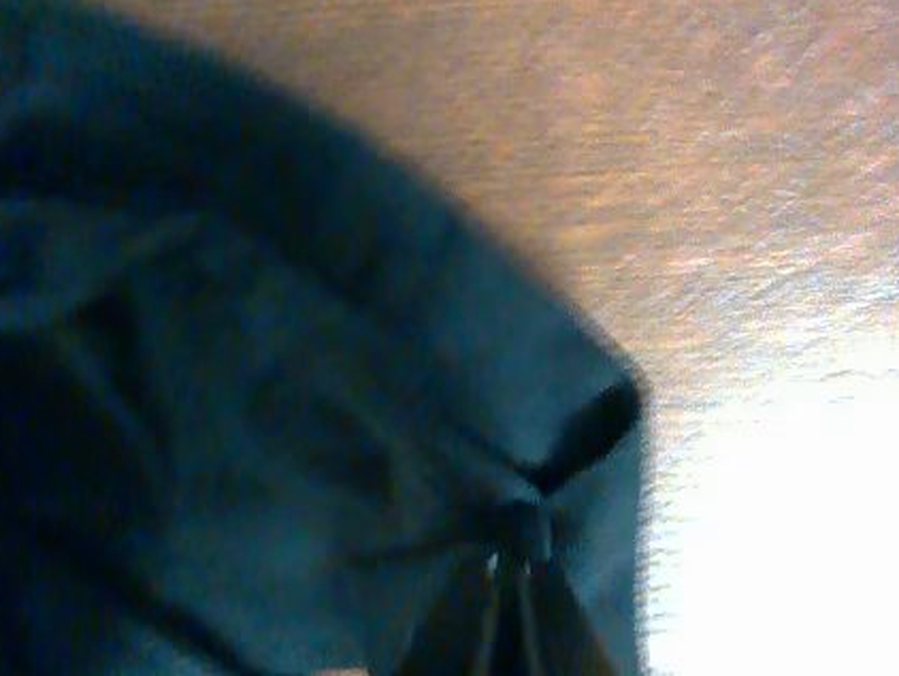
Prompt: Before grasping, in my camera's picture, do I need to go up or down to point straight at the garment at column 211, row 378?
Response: Up.

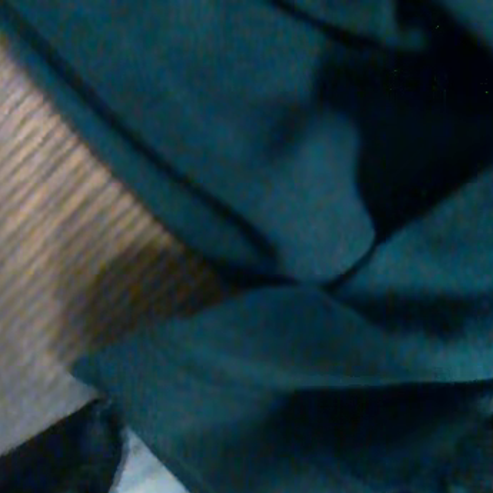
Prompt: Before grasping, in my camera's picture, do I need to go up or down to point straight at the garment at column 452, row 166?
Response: Up.

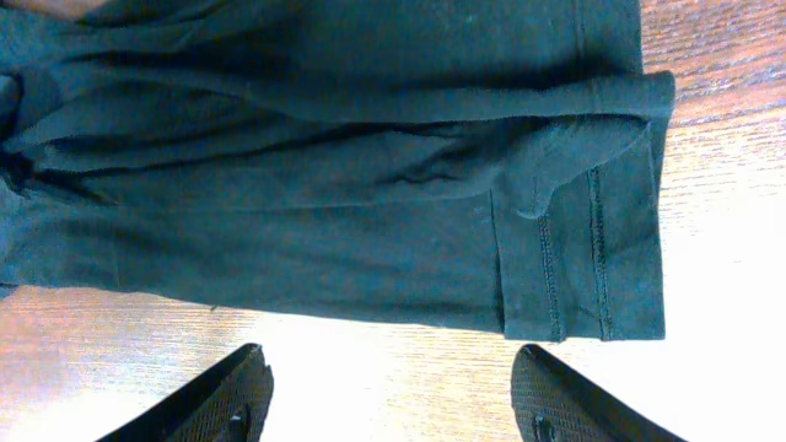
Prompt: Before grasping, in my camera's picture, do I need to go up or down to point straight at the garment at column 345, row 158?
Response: Up.

